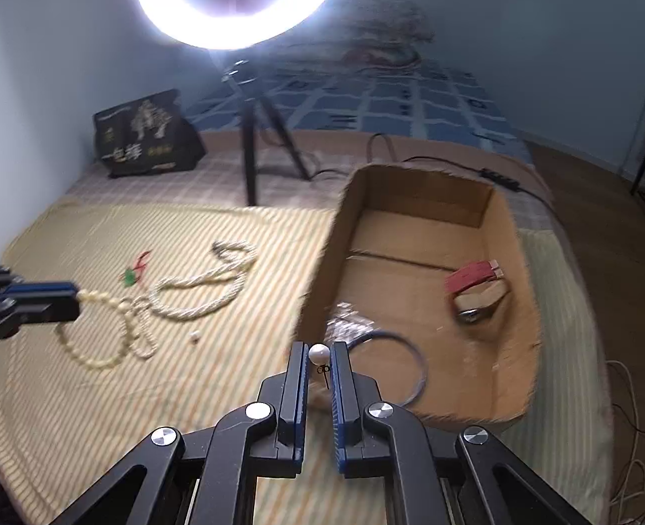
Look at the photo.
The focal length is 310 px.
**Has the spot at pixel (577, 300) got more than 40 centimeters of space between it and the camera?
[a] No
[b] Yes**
a

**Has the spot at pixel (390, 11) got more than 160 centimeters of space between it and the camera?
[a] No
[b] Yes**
a

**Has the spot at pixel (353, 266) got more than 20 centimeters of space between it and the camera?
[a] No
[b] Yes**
b

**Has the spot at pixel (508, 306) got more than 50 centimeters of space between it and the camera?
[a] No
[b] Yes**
a

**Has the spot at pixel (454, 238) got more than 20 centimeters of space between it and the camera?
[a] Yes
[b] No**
a

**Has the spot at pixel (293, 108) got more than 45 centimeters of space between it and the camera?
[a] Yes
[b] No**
a

